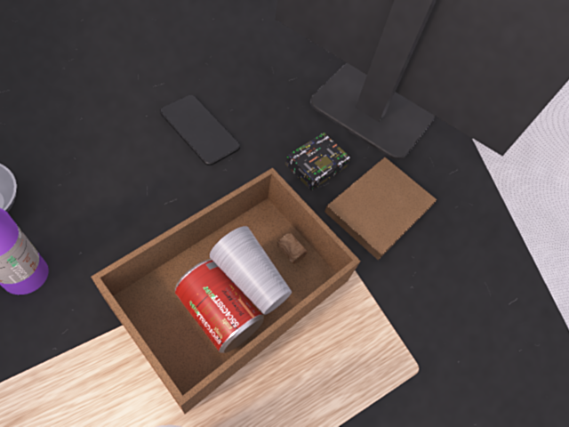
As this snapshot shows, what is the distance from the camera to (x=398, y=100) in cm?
92.3

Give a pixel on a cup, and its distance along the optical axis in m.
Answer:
(251, 269), 0.587 m

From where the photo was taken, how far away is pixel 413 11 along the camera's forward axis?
0.688m

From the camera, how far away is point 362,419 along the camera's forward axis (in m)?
0.615

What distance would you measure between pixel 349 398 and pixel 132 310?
32.7 cm

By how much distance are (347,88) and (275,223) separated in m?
0.351

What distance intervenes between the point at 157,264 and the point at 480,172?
0.615 m

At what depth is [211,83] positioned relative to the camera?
2.931 feet

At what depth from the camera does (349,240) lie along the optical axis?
0.753m

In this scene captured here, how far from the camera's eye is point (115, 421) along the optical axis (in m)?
0.580

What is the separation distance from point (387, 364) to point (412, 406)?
0.064m

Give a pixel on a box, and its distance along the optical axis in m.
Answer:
(380, 207), 0.769 m

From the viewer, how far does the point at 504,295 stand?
0.736 m

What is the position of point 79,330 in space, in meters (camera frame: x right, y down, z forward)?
(-0.277, 0.159, 0.631)

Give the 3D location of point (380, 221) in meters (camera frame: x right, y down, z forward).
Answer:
(0.161, 0.014, 0.755)

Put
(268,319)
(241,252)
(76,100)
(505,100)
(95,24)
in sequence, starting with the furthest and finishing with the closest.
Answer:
(95,24), (76,100), (505,100), (268,319), (241,252)

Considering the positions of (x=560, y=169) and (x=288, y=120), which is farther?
(x=560, y=169)

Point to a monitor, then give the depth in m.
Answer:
(447, 62), 0.740 m

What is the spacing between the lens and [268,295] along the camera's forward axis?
1.898 feet

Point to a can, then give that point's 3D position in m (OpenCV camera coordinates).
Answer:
(218, 305), at (-0.085, 0.119, 0.592)
